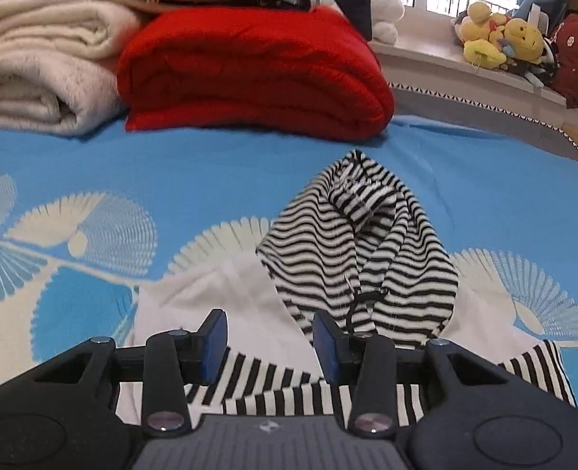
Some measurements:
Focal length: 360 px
**Question:** Depth estimate for the blue patterned bed sheet at (186, 172), please. In inches, please. Roughly is fine.
**Answer:** Approximately 23 inches.

**Question:** Depth estimate for the folded red quilt at (254, 71), please. In inches, please. Roughly is fine.
**Answer:** Approximately 24 inches.

**Question:** Depth estimate for the spot at pixel (297, 230), please. In inches, please. Roughly is fine.
**Answer:** Approximately 17 inches.

**Question:** Depth estimate for the spot at pixel (290, 73), please. In inches, please. Roughly is fine.
**Answer:** Approximately 24 inches.

**Question:** Depth estimate for the spot at pixel (282, 217), please. In inches, please. Roughly is fine.
**Answer:** Approximately 19 inches.

**Question:** Depth estimate for the spot at pixel (446, 301), please. In inches, please. Roughly is fine.
**Answer:** Approximately 14 inches.

